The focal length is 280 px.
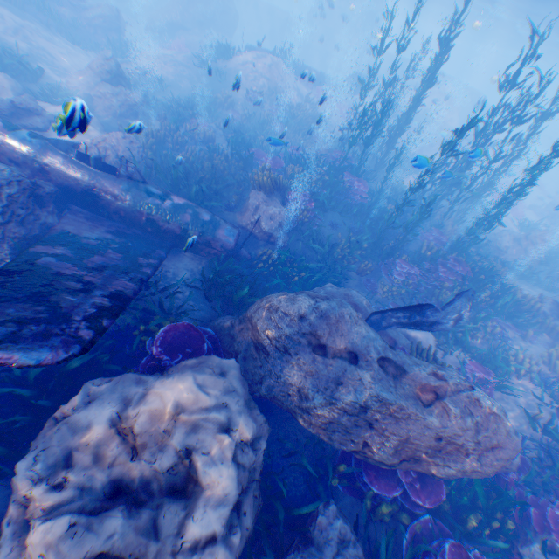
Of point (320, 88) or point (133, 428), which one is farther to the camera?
point (320, 88)

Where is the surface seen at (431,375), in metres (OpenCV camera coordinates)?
(3.18, 2.00, 5.84)

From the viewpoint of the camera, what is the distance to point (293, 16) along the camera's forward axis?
122 ft

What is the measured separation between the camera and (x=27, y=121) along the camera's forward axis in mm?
9531

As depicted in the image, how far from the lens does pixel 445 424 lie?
5.28m

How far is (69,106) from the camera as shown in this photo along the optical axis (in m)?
4.22

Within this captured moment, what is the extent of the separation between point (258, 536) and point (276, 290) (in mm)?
6418

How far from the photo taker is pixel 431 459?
539cm

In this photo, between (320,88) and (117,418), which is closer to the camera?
(117,418)

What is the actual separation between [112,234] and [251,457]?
6.68 m

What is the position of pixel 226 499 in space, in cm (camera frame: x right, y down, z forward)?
(-66, 275, 349)

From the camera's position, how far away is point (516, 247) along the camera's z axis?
17391 millimetres

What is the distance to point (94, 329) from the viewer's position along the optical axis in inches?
157

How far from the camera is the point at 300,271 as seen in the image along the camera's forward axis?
10.4m

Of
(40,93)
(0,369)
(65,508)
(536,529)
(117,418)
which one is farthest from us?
(40,93)

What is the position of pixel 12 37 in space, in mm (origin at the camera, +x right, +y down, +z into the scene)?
(-12687, -11483, 13289)

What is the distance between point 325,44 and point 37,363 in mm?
47410

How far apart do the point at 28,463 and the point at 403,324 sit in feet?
24.5

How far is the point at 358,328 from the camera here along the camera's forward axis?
20.6ft

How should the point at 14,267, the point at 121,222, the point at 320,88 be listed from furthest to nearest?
the point at 320,88 > the point at 121,222 > the point at 14,267

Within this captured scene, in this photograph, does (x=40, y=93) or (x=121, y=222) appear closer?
(x=121, y=222)

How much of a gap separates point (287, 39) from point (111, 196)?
164ft

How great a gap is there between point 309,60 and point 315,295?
43.0 meters
